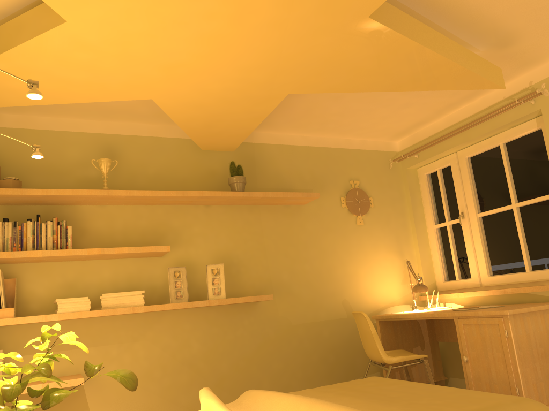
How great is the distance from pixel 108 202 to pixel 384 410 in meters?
2.37

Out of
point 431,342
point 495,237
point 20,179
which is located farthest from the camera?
point 431,342

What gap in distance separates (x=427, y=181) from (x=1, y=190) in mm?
3652

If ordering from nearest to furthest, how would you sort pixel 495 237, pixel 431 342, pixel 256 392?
pixel 256 392
pixel 495 237
pixel 431 342

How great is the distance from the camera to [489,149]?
4049 millimetres

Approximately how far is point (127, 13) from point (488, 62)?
228cm

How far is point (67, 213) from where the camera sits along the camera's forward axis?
11.1 feet

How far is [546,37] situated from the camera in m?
3.06

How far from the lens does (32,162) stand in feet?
11.0

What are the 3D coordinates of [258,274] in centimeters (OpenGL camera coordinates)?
(-13, -57, -389)

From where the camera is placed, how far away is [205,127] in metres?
3.32

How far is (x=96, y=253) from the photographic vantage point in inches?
123

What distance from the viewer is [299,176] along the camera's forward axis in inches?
168

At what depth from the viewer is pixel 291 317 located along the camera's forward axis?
393 cm

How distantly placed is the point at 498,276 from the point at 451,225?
67cm

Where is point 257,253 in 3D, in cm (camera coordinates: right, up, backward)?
(-14, -40, -393)

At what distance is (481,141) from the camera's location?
162 inches

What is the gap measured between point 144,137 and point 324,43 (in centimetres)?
189

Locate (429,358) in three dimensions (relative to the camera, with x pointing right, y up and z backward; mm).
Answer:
(1379, -1360, -4225)

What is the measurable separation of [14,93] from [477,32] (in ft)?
8.91

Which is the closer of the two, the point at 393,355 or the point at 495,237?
the point at 393,355

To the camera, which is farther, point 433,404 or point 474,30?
point 474,30

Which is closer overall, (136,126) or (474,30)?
(474,30)
